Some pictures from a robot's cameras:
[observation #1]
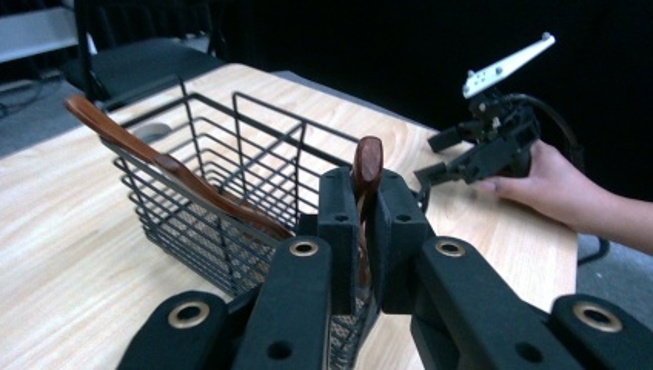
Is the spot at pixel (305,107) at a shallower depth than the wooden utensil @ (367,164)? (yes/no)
No
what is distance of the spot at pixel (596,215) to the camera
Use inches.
About 13.3 in
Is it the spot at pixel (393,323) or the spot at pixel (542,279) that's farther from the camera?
The spot at pixel (542,279)
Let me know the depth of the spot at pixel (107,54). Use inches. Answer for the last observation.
About 40.3 in
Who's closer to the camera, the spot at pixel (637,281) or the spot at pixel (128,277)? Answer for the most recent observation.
The spot at pixel (128,277)
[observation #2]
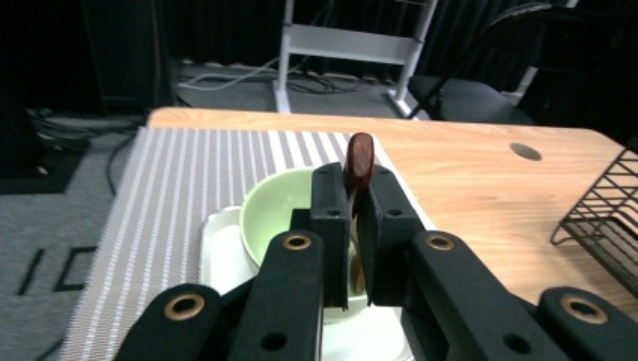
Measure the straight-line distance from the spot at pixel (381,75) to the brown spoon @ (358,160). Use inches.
About 94.6 in
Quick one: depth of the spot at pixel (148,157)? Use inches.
About 13.9 in
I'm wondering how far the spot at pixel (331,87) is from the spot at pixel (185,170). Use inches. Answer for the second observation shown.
About 75.4 in
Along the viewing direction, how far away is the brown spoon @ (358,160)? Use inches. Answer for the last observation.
About 3.7 in
